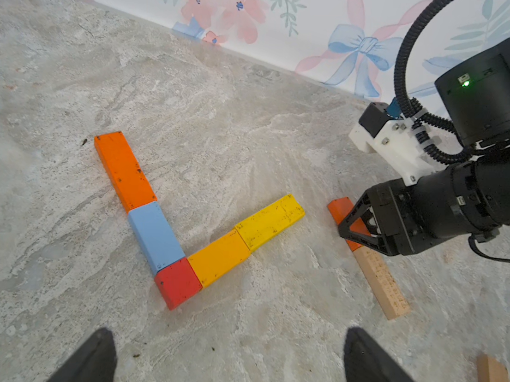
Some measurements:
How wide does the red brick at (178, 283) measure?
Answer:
roughly 3.2 centimeters
